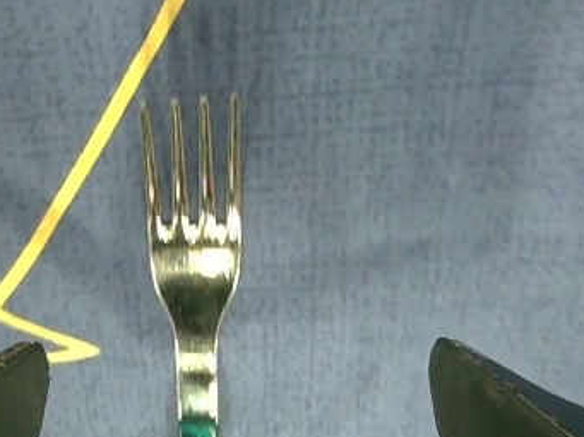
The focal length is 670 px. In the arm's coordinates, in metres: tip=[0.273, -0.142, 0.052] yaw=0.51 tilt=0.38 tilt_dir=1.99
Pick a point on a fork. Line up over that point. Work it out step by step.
Fork: at (194, 252)
Spot straight below the gripper: (232, 279)
Error right in the picture ≈ -0.010 m
Error up in the picture ≈ 0.009 m
Picture right, in the arm's axes = (cos(yaw), sin(yaw)) = (cos(0.51), sin(0.51)) = (0.873, 0.488)
Picture up, in the arm's axes = (-sin(yaw), cos(yaw)) = (-0.488, 0.873)
Move = error right · picture right + error up · picture up = -0.010 · (0.873, 0.488) + 0.009 · (-0.488, 0.873) = (-0.013, 0.003) m
Target = tip + move = (0.273, -0.142) + (-0.013, 0.003) = (0.260, -0.139) m
Distance to move = √((-0.013)² + 0.003²) = 0.013 m
Lined up to begin with (within 0.02 m)? 0.013 < 0.02, so yes
